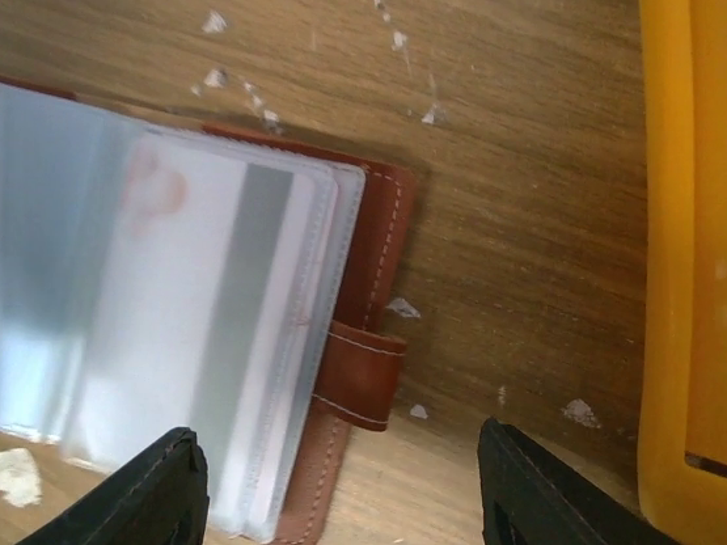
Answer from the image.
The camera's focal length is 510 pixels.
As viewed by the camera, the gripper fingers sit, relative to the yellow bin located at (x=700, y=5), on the left.
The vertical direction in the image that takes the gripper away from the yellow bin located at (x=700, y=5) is down.
